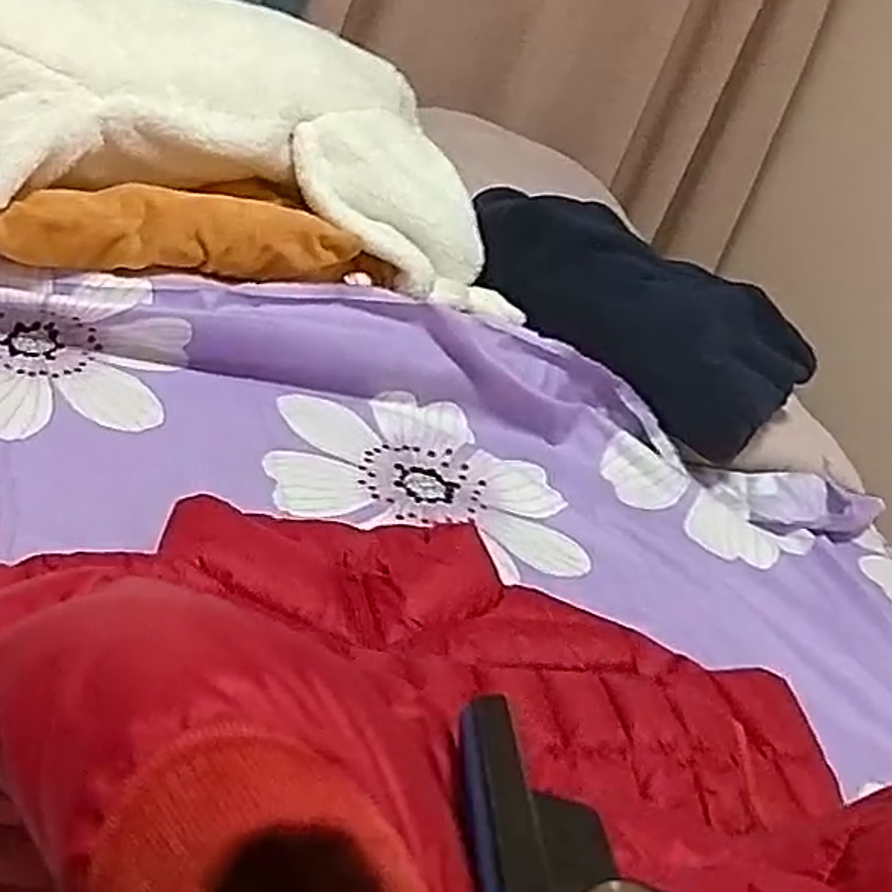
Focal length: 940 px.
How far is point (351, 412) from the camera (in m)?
0.708
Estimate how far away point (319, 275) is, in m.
0.703
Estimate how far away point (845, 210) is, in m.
1.456
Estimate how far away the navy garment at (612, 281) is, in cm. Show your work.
True size ≈ 32.9 cm
Edge pixels: (494, 188), (777, 411)
Size in pixels = sqrt((777 - 494)^2 + (411 - 188)^2) = 360 px
Distance from the camera = focal length * true size / size in pixels = 940 * 32.9 / 360 = 85.9 cm
